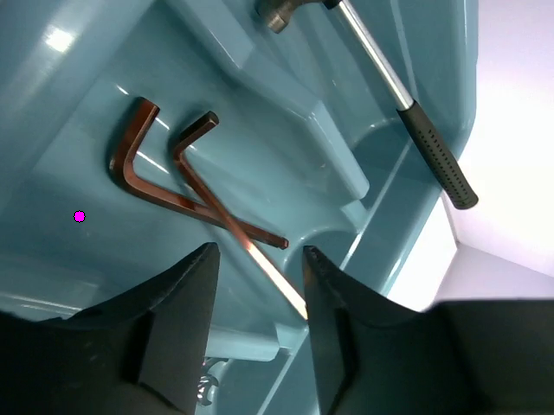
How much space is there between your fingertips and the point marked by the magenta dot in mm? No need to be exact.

Something like 89 millimetres.

